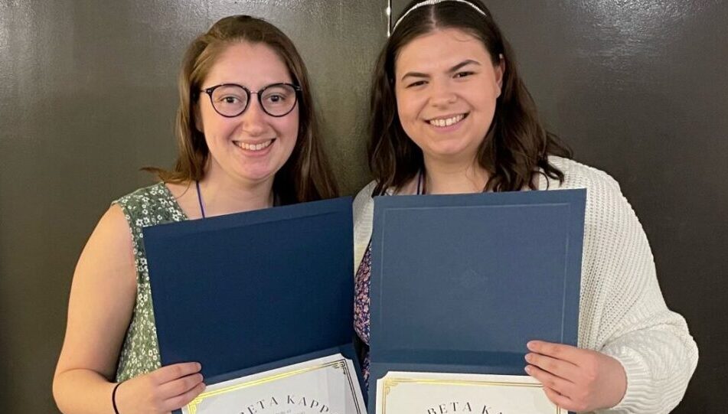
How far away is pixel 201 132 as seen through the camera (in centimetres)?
128

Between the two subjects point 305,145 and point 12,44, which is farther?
point 12,44

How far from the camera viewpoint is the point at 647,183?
64.3 inches

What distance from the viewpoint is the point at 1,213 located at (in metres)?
1.66

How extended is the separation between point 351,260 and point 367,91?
72 cm

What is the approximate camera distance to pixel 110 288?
116 cm

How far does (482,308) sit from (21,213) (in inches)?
52.7

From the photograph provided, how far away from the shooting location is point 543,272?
94 cm

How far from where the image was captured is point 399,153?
145 cm

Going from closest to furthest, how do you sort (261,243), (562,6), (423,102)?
(261,243) < (423,102) < (562,6)

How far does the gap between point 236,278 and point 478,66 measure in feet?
2.11

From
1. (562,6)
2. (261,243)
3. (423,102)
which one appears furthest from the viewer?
(562,6)

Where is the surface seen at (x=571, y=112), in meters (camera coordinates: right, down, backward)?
(0.55, -0.25, -1.62)

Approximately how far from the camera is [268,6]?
5.31ft

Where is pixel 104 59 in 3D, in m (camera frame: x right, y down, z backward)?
(-0.69, -0.39, -1.61)

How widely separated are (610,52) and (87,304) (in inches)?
54.8

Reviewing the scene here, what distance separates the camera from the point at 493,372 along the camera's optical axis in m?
0.94

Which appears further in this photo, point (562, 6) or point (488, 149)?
point (562, 6)

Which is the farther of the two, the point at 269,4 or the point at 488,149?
the point at 269,4

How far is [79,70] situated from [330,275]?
102cm

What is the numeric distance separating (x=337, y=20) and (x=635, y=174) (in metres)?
0.90

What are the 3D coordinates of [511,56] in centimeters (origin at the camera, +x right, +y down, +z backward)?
(32, -32, -130)

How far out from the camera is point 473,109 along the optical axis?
123cm
